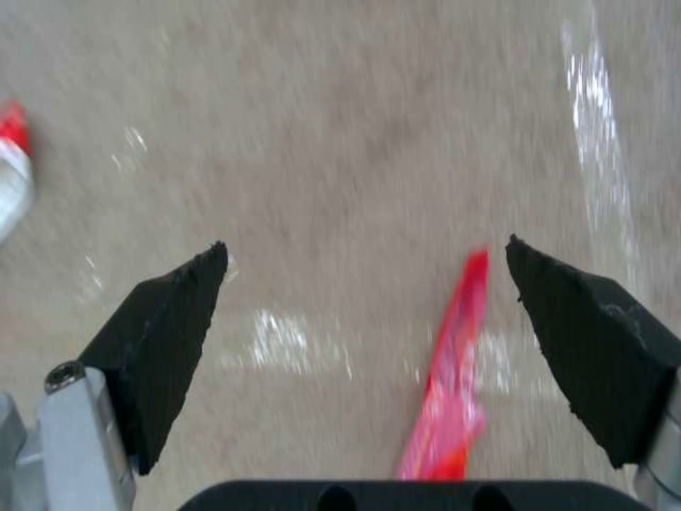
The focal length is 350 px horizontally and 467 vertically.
Where along the depth axis is the wrapper at 450,384, counting from the camera?
around 29.1 cm
Where along the depth axis is the spot at 454,428, counting from the camera?
around 27.8 cm
Where along the depth axis is the spot at 140,65, counting from the camera?
around 48.4 cm
Where along the depth axis is the spot at 3,169, counting from the camera?
around 42.4 cm
Where along the depth axis is the spot at 437,377, counting from the camera?
around 29.6 cm
Where along the depth axis is the spot at 350,334, counting from the camera?
around 34.3 cm
Which one's nearer, the spot at 171,64 or the spot at 242,209?
the spot at 242,209
